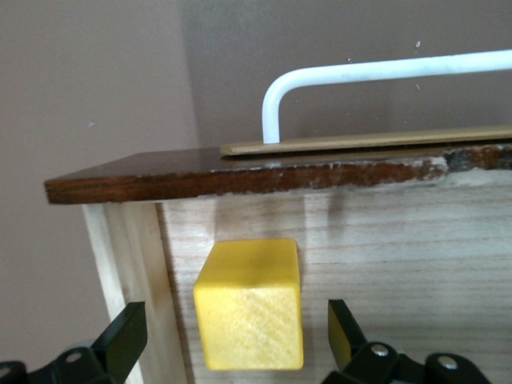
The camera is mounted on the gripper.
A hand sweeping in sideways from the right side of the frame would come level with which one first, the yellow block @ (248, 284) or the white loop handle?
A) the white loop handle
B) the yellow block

A) the white loop handle

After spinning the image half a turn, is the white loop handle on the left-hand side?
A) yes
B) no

A) yes

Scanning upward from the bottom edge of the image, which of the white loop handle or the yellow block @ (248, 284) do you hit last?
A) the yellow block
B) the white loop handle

B) the white loop handle

